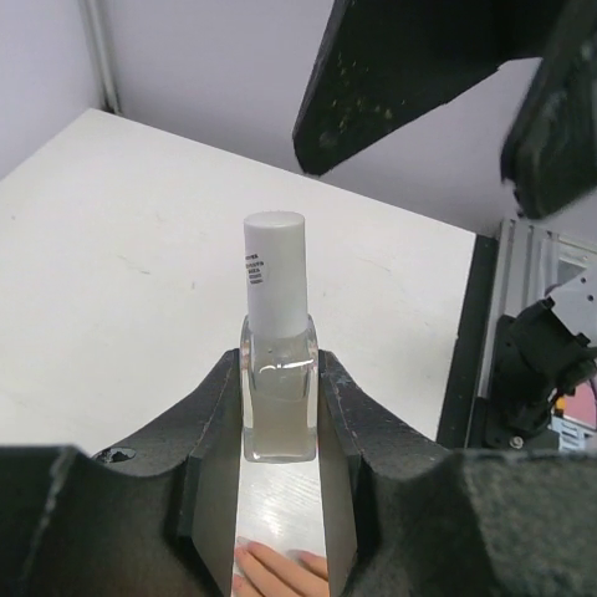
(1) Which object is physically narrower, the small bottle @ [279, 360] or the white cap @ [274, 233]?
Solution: the white cap
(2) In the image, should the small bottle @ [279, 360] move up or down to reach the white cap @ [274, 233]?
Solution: up
